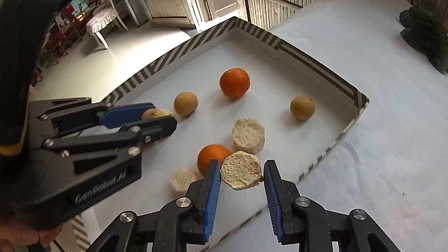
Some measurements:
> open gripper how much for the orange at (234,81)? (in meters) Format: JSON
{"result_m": 0.033}
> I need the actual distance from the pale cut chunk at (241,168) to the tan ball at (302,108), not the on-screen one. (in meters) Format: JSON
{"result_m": 0.094}
